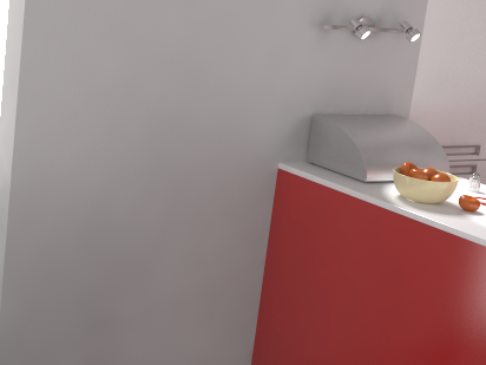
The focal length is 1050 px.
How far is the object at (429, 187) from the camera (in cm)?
333.8
